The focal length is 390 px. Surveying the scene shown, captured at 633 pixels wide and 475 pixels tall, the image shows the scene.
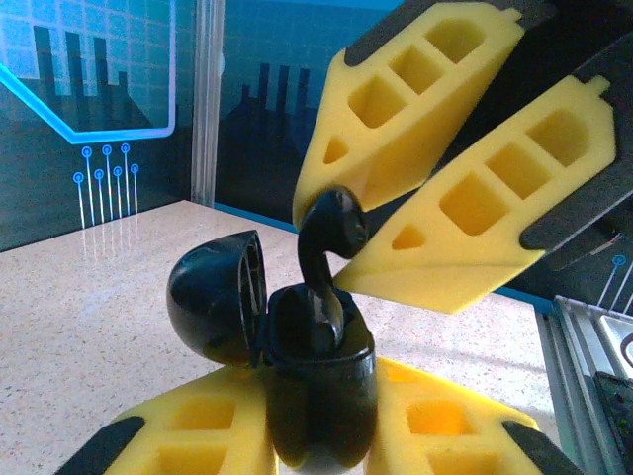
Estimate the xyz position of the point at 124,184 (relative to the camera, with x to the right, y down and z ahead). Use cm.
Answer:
(-34.7, -9.5, 69.2)

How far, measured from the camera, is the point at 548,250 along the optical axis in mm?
70

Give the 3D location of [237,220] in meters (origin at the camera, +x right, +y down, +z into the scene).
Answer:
(-0.157, -0.034, 0.773)

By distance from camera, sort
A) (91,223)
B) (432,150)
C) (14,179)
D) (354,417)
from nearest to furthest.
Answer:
(354,417) < (432,150) < (14,179) < (91,223)

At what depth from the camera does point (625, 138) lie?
0.07 metres

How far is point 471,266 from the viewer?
72 millimetres

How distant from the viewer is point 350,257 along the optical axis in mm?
77

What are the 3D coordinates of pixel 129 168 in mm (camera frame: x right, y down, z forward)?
(-339, -123, 692)

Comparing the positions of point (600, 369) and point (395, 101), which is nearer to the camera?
point (395, 101)

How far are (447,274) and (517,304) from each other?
0.61 metres

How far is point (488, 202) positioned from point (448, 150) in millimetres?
50

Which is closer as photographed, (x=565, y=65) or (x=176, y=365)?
(x=565, y=65)

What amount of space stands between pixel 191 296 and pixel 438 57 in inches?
2.81

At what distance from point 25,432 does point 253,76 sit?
2.204 feet

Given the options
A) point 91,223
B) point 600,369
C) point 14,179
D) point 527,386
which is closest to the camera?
point 527,386

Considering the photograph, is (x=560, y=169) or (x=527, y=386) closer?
(x=560, y=169)

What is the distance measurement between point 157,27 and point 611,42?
0.75 meters

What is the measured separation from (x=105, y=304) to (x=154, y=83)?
0.44m

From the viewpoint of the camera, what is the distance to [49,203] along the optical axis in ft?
1.90

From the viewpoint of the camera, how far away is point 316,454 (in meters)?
0.06

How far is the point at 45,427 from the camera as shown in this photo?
295 mm

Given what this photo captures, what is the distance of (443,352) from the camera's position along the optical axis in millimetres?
457

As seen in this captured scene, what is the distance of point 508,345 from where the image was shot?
487mm
